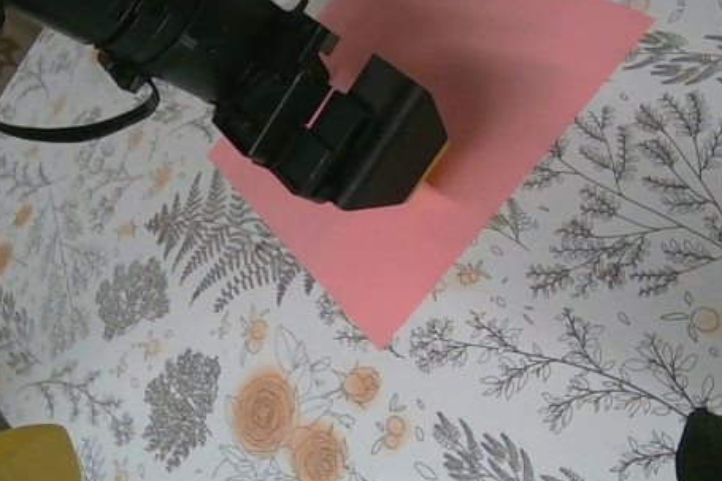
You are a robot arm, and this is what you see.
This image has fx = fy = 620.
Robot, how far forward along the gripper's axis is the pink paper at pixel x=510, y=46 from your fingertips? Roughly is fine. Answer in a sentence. To be level with the pink paper, the gripper must still advance 250 millimetres.
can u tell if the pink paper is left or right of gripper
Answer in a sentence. To line up with the pink paper, the gripper must shift right.
